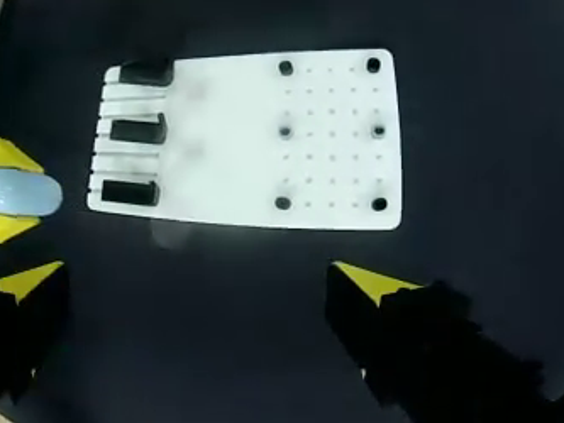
### What's the camera depth reading for the surface at (275, 413)?
approx. 299 millimeters

### Camera-to-surface at (464, 227) range?
approx. 283 millimeters

### Work out how far the surface at (114, 374) is from the camera's viewpoint.
approx. 324 millimeters

### What's the distance from my viewpoint to the surface at (278, 68)?
approx. 307 millimeters

### Can you tell how far the surface at (209, 163) is from the camera?
approx. 312 millimeters

### How far does the camera sit from the surface at (459, 14)?
approx. 286 millimeters

### Say how far the surface at (464, 227) is from the surface at (209, 163).
approx. 234 millimeters

